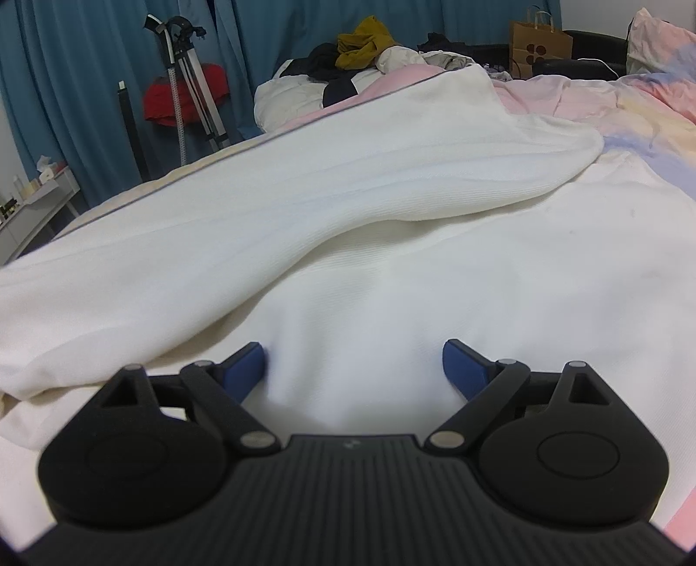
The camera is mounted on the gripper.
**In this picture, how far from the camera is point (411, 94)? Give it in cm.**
35.0

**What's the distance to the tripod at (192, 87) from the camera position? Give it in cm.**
106.6

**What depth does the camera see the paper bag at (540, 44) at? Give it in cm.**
101.7

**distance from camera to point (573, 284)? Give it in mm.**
171

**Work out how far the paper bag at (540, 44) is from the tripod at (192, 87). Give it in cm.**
155.2

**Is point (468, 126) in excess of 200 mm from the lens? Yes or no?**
Yes.

